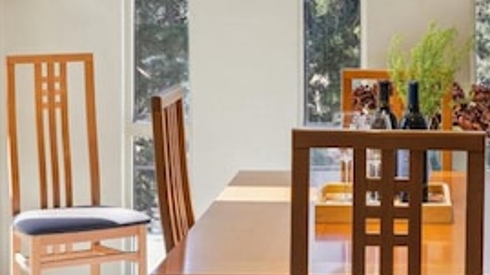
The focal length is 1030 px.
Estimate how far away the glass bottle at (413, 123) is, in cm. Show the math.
Opposite edges: (411, 81), (426, 201)
Physical size ≈ 34.9 cm
Apparent size = √((426 − 411)² + (201 − 81)²) = 121 px
Depth = focal length × physical size / apparent size = 1030 × 34.9 / 121 = 297.1 cm
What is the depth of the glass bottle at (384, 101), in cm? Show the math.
Opposite edges: (384, 79), (384, 129)
Physical size ≈ 14.8 cm
Apparent size = 129 − 79 = 50 px
Depth = focal length × physical size / apparent size = 1030 × 14.8 / 50 = 304.9 cm
